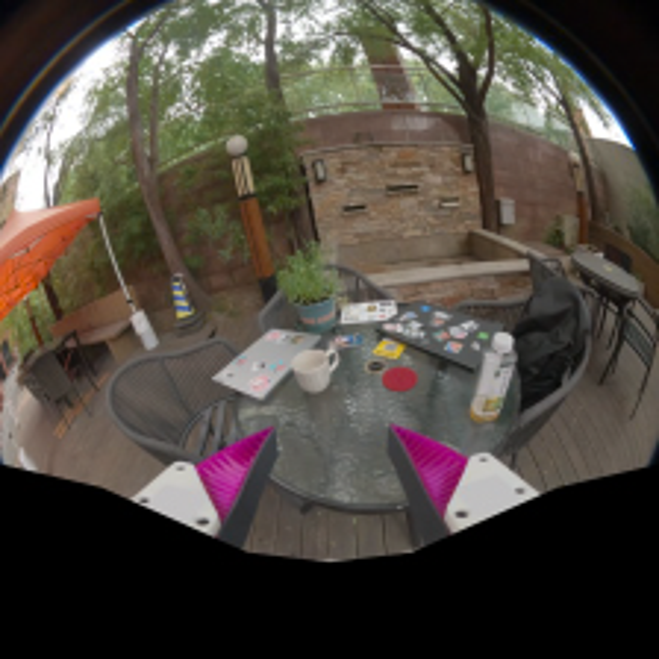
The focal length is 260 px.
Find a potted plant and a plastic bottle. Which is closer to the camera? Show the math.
Potted plant: at (304, 280), depth ≈ 81.3 cm
Plastic bottle: at (498, 366), depth ≈ 38.7 cm
Depths: 38.7 < 81.3
Closer: plastic bottle
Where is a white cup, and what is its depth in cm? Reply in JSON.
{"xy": [313, 375], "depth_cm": 58.8}
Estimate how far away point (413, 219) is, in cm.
332.9
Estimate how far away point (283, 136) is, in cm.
234.2
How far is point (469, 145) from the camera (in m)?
2.670
